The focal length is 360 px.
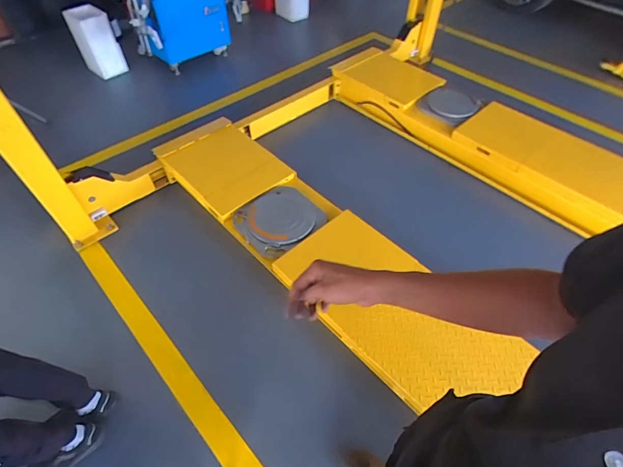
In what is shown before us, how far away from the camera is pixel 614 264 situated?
1.273 ft

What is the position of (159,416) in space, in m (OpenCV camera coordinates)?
(-0.595, 0.716, 1.413)

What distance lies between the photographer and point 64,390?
3.964 ft

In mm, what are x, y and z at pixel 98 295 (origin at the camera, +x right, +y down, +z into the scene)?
(-979, 287, 1659)

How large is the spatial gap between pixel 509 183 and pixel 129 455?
2.438m

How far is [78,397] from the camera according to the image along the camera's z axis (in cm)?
124.7

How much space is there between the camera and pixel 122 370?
1.484 m

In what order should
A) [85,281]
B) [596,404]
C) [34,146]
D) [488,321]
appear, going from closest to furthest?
[596,404]
[488,321]
[34,146]
[85,281]

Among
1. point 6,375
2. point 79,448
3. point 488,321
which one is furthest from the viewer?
point 79,448

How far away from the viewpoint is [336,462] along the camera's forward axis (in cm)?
126.2

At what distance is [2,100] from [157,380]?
1207 mm

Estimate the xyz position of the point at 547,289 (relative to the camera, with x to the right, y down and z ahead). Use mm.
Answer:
(311, 74, 476)

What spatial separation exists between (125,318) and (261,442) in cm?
81.6

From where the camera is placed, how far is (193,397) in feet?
4.791

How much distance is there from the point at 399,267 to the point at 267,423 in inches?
38.50

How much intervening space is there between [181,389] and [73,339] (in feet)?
1.606

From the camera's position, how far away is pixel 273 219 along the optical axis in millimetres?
1766

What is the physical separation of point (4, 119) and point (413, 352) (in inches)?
70.40

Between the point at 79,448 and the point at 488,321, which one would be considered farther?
the point at 79,448

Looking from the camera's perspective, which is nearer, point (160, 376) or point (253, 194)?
point (160, 376)

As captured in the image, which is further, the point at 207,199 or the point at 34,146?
the point at 207,199

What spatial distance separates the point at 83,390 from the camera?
1253mm

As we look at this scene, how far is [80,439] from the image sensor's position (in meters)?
1.257
